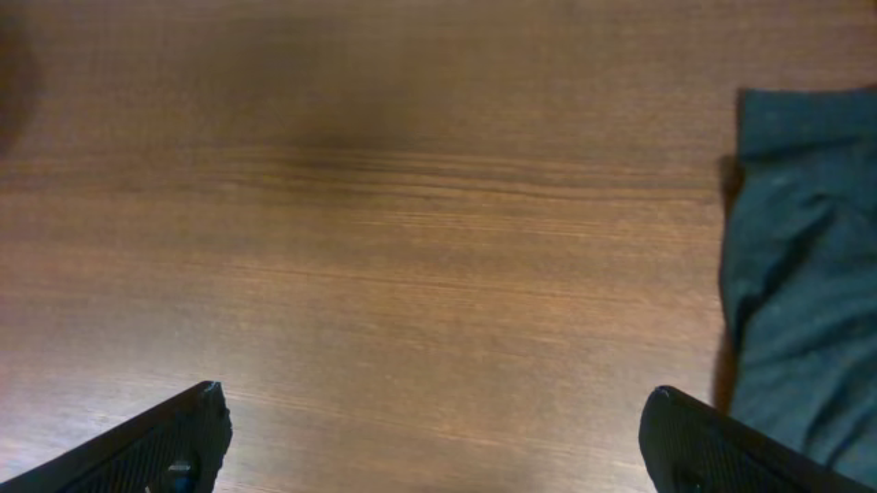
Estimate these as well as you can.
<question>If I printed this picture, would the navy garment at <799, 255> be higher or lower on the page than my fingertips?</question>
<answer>Higher</answer>
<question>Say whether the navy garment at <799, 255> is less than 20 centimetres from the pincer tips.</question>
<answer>Nope</answer>
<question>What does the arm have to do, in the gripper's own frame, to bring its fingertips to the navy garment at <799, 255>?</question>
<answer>23.2 centimetres to the right / 5.2 centimetres down / 18.3 centimetres forward</answer>
